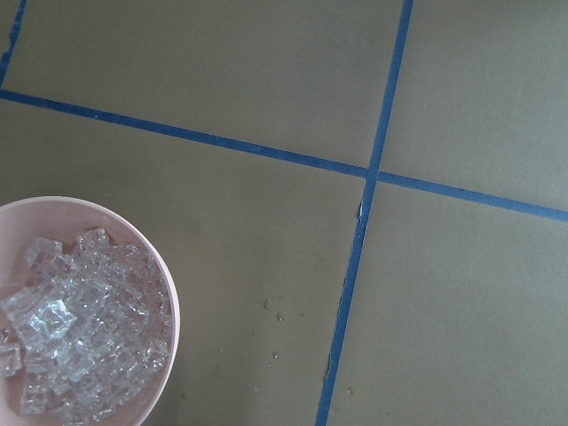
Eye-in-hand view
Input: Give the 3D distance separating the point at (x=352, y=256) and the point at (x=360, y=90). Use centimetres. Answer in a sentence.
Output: The vector from the point at (x=352, y=256) to the point at (x=360, y=90) has a length of 17.1 centimetres.
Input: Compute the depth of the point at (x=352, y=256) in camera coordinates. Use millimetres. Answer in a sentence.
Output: The z-distance from the camera to the point at (x=352, y=256) is 404 millimetres.
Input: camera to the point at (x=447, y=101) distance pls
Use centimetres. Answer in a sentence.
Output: In camera coordinates, the point at (x=447, y=101) has a depth of 42.1 centimetres.
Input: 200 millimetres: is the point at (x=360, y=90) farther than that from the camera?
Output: Yes
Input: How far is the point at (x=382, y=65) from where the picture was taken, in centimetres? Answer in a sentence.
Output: Along the camera's viewing axis, the point at (x=382, y=65) is 42.7 centimetres out.
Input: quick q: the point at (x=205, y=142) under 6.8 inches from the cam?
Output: No
